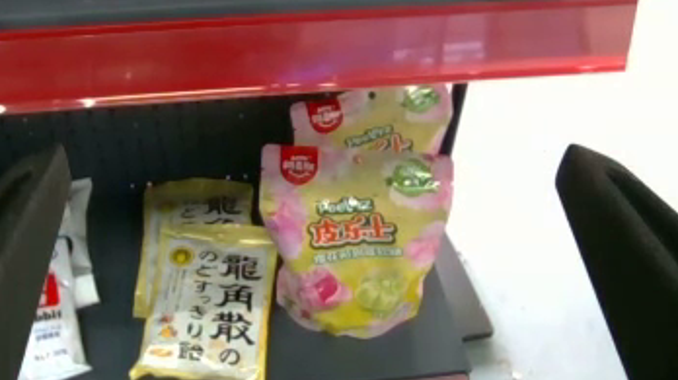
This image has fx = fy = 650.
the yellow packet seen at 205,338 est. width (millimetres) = 122
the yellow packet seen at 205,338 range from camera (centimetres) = 66
